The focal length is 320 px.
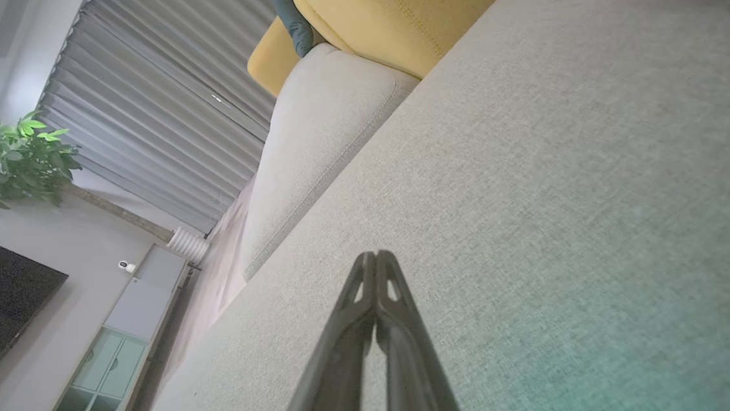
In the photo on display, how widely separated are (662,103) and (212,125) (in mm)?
3949

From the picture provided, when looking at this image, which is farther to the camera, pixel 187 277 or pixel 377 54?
pixel 187 277

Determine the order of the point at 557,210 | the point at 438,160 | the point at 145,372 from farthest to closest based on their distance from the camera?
the point at 145,372 > the point at 438,160 > the point at 557,210

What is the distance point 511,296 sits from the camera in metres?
0.14

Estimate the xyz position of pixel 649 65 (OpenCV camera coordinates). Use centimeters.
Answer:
(13.6, -6.7, 15.0)

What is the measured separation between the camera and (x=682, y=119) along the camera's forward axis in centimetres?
12.5

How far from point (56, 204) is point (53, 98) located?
1.11 metres

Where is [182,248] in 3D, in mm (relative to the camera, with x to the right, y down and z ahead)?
(-1864, 444, 3247)

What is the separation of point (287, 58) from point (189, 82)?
146.5cm

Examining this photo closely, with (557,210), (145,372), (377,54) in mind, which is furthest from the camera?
(145,372)

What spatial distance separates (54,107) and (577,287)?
14.933 feet

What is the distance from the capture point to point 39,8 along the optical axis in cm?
279.6

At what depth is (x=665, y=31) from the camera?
154 millimetres

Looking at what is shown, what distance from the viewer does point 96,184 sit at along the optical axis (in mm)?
3481

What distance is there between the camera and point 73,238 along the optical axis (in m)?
2.75

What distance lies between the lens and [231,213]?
11.869 ft

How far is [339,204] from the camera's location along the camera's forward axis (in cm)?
33.2

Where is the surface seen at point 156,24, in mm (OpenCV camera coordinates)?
(-1943, -1683, 3093)

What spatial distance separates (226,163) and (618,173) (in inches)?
159.39

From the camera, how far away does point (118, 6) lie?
2.97 metres

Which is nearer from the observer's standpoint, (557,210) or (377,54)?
(557,210)

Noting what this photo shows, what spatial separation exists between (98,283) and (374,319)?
3422 mm

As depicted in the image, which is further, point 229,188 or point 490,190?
point 229,188
